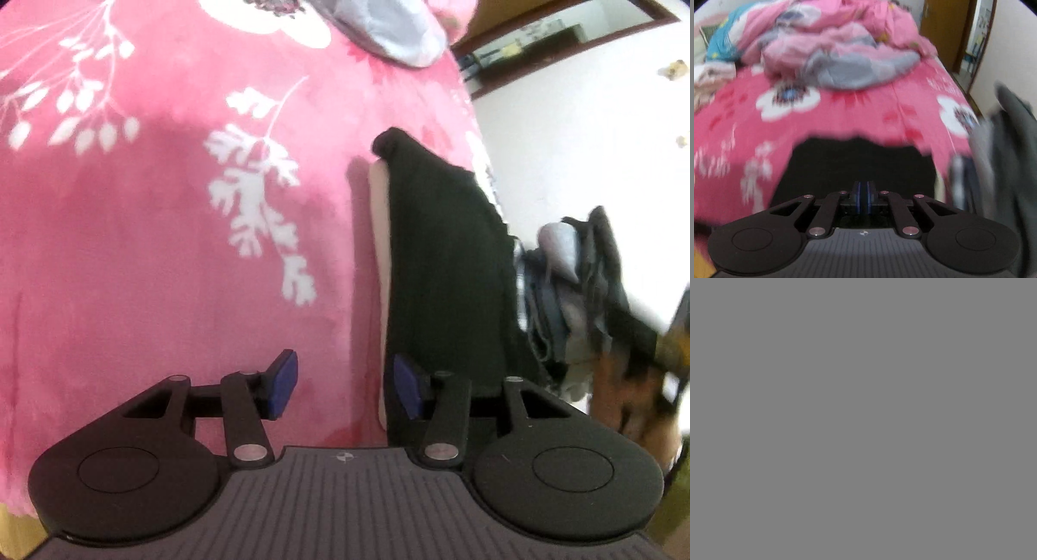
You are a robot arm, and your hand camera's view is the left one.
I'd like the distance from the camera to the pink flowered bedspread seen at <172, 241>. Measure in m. Around 0.153 meters.
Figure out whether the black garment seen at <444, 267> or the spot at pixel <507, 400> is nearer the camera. The spot at pixel <507, 400>.
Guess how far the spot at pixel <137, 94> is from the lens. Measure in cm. Around 14.9 centimeters.
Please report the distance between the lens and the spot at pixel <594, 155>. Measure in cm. Around 101.9 centimeters.
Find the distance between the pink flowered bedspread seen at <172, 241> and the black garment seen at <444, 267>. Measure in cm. Around 18.5 centimeters.
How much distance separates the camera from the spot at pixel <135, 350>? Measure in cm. Around 12.7 centimeters.
